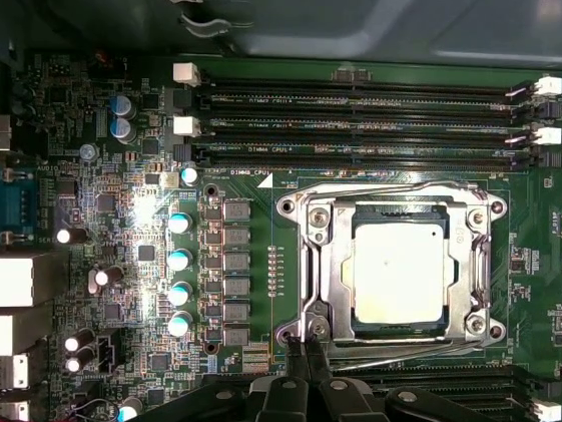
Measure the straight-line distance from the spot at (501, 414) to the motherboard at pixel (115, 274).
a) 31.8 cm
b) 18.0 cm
b

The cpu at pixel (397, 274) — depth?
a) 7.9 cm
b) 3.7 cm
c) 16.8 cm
c

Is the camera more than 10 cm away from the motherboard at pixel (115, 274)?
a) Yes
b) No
a

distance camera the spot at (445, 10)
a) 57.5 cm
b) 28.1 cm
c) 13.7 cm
c

